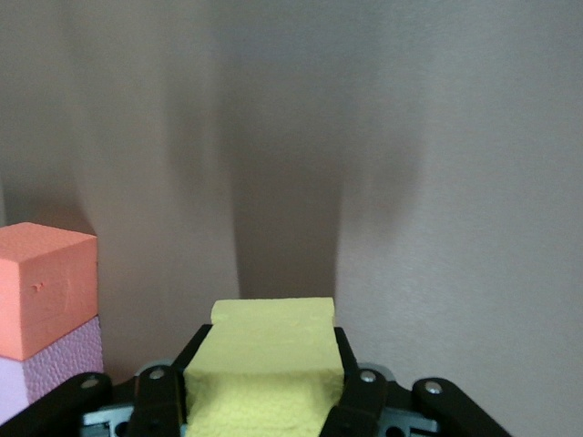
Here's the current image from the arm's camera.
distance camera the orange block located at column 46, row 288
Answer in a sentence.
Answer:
Along the camera's viewing axis, the orange block located at column 46, row 288 is 20.9 cm out.
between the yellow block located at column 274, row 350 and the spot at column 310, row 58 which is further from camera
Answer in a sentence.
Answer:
Given the yellow block located at column 274, row 350 and the spot at column 310, row 58, the farther one from the lens is the spot at column 310, row 58.
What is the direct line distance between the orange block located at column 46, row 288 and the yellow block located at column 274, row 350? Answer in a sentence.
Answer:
The segment joining the orange block located at column 46, row 288 and the yellow block located at column 274, row 350 has a length of 15.9 cm.
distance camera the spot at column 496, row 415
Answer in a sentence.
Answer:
The camera sees the spot at column 496, row 415 at a depth of 21.3 cm.
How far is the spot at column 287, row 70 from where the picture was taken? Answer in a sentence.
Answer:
The spot at column 287, row 70 appears at a camera distance of 19.3 cm.
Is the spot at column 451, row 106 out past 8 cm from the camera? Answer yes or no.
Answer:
Yes
